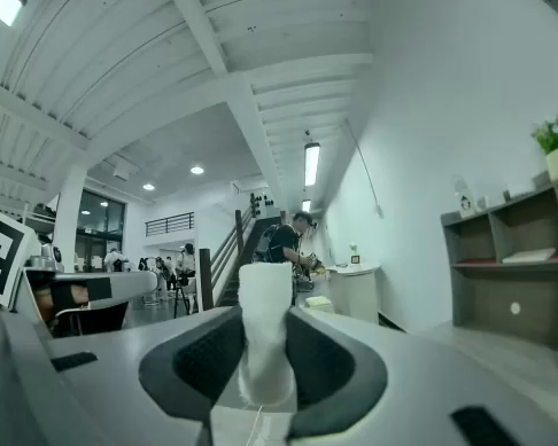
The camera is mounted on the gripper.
Is it the spot at pixel (286,192) or the spot at pixel (266,111) that's farther from the camera? Use a full sentence.
Between the spot at pixel (286,192) and the spot at pixel (266,111), the greater distance from the camera belongs to the spot at pixel (286,192).
Work out how far the spot at pixel (398,278) is from the camera's viewpoint. Give it in feet. Use a full sentence.
The distance from the camera to the spot at pixel (398,278) comes out to 4.5 feet.
dist the spot at pixel (343,241) to the spot at pixel (373,208)? Give it in feet. Use a full sentence.
Measured point to point, the spot at pixel (343,241) and the spot at pixel (373,208) are 4.8 feet apart.
Tell me how far into the scene the spot at pixel (373,208) sits, measured from the camera. Give it in feet. Use a full sentence.
The spot at pixel (373,208) lies at roughly 5.8 feet from the camera.
Say whether the spot at pixel (343,241) sits closer to the lens than the spot at pixel (390,169) does. Reply YES or NO.
NO
Depth reading at the spot at pixel (142,206)? Give it in feet. Use a full sentence.
The spot at pixel (142,206) appears at a camera distance of 17.2 feet.
Please give distance of the spot at pixel (266,111) from the spot at pixel (390,169). Give it in feet. Use a full sentence.
The distance separating the spot at pixel (266,111) and the spot at pixel (390,169) is roughly 4.5 feet.
In the actual world, the spot at pixel (142,206) is how far from the spot at pixel (286,192)? Give it in feet. Use a full sentence.
The spot at pixel (142,206) and the spot at pixel (286,192) sit about 17.6 feet from each other.
